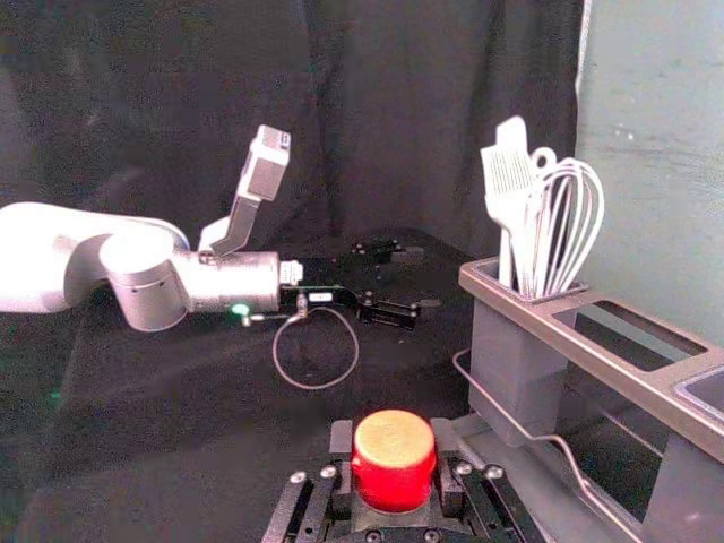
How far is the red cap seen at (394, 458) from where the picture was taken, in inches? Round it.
5in.
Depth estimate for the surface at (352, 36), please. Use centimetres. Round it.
74cm.
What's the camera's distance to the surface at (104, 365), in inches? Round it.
20in.
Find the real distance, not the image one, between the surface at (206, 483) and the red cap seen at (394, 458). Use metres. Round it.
0.29m.
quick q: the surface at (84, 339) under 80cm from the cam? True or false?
True.
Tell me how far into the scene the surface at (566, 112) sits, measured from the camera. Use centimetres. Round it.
83cm.
